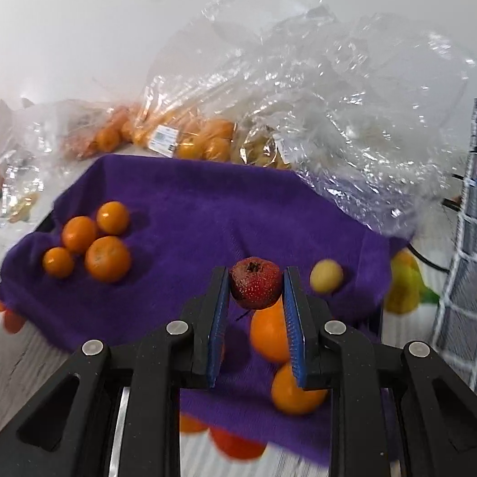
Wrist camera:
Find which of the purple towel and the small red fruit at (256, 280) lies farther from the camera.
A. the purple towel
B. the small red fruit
A
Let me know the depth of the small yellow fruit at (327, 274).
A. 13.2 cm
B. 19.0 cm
B
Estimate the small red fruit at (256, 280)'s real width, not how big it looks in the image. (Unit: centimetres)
2.1 cm
